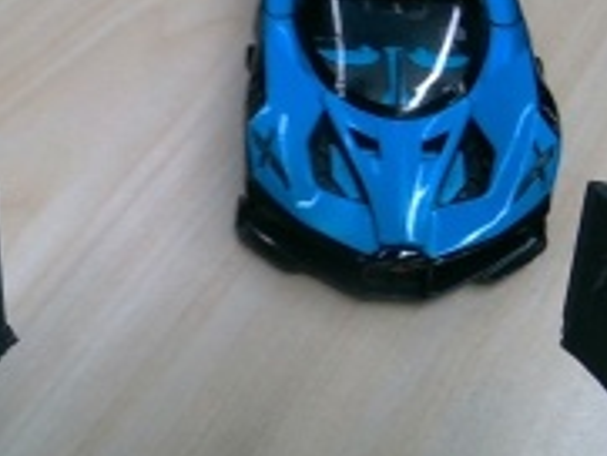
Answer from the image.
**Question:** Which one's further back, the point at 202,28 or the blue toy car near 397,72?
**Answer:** The point at 202,28

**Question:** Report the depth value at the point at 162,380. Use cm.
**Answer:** 14.7 centimeters

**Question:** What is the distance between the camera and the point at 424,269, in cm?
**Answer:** 15.2 centimeters

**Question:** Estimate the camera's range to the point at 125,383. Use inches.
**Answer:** 5.7 inches

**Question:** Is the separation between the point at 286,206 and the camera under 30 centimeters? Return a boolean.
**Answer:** True

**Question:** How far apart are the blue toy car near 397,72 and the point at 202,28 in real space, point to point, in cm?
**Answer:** 6.8 centimeters

